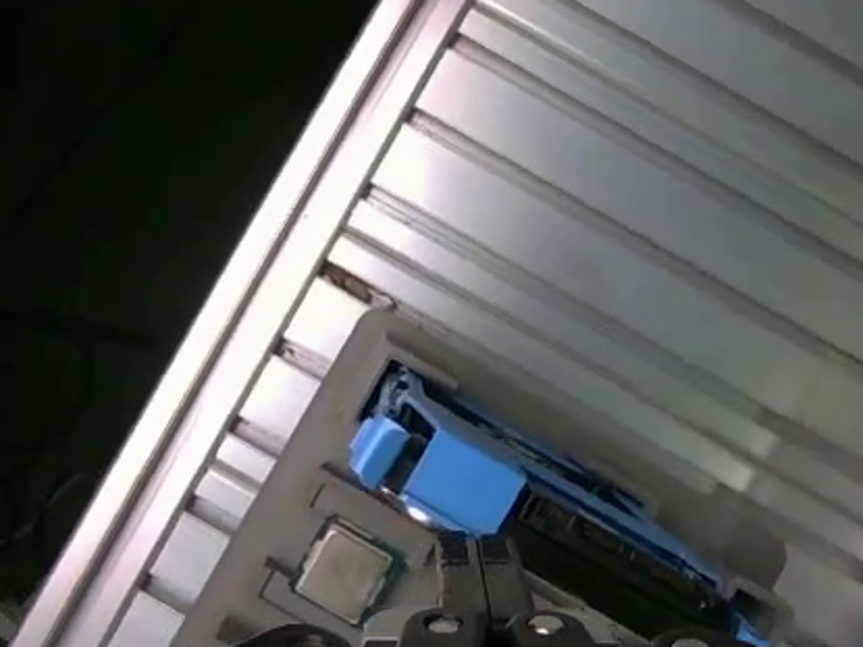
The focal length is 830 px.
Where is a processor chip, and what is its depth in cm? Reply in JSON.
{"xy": [346, 568], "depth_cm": 34.3}
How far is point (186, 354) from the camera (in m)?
0.366
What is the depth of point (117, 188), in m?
1.192
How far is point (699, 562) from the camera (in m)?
0.248
